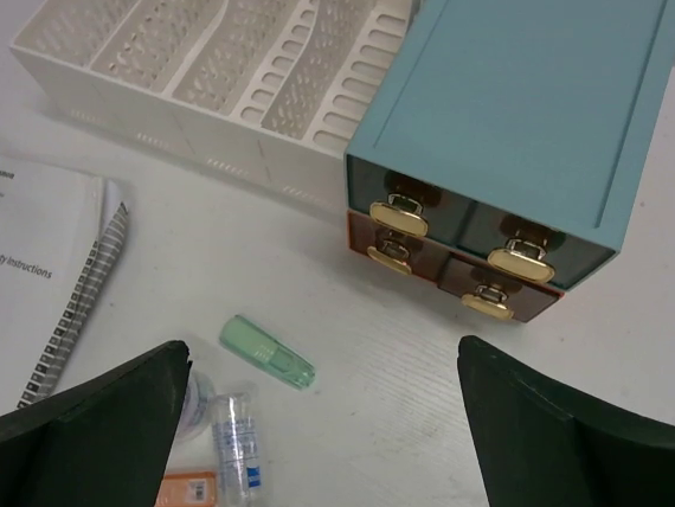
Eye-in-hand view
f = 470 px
* **distance camera to the white slotted plastic rack at [256, 89] (cm):** 47.0
* **the white slotted plastic rack at [256, 89] sideways distance from gripper (cm):** left 7.6
